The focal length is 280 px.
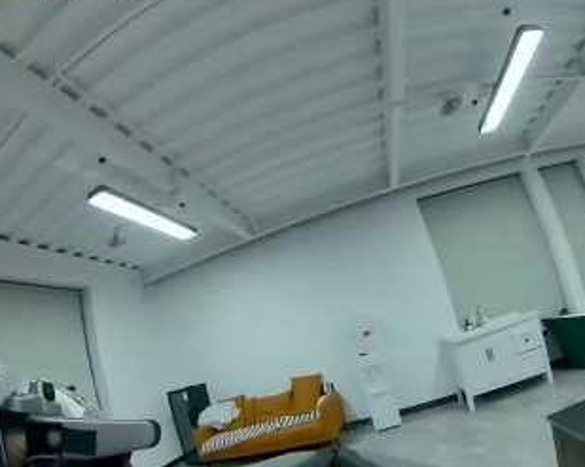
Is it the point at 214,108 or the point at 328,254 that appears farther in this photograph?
the point at 328,254

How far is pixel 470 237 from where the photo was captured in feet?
10.606

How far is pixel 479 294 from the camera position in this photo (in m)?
2.962

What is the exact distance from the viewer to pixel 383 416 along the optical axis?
8.206ft

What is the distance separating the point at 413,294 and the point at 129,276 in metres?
3.900

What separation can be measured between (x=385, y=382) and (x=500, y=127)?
3.265 m

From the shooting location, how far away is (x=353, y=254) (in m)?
3.474

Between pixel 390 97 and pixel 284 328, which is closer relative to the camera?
pixel 390 97

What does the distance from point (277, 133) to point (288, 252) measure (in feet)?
5.378

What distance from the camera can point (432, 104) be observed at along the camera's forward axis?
2476 millimetres

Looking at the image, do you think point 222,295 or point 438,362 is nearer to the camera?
point 438,362

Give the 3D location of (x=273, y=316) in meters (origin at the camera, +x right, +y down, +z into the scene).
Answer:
(-0.258, 1.039, 3.526)

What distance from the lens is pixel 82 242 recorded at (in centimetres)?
310.3

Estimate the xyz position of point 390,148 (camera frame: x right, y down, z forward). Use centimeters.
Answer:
(92.8, -86.2, 273.5)

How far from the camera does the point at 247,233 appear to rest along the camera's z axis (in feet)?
12.062

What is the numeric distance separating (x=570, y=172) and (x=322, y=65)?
383.1 centimetres

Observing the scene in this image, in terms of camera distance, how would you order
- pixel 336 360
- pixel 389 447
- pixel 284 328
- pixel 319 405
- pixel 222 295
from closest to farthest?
pixel 389 447 → pixel 319 405 → pixel 336 360 → pixel 284 328 → pixel 222 295

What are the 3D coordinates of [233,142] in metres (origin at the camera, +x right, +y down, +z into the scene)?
(-0.503, -0.781, 2.519)

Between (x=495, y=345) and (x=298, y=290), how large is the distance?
2369mm

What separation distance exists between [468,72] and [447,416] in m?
3.254

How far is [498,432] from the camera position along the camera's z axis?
1497mm

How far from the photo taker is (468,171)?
3.407 meters

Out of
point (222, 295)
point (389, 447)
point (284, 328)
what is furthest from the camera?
point (222, 295)
